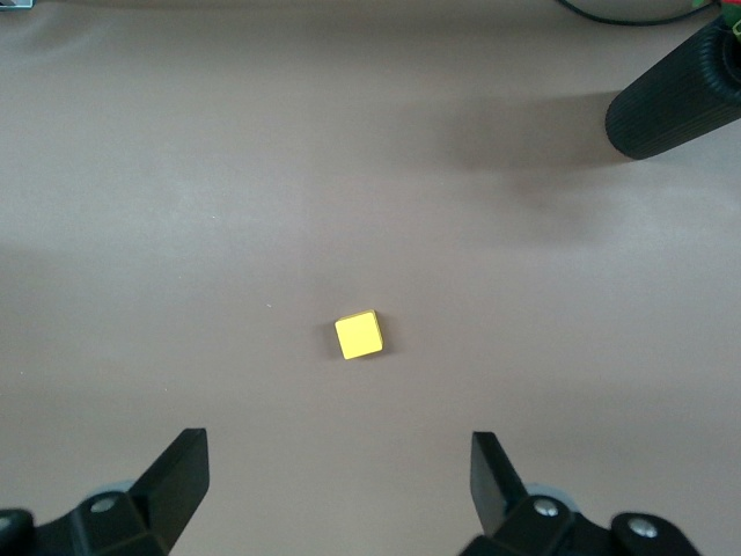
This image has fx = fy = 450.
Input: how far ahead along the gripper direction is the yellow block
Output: about 39.4 cm
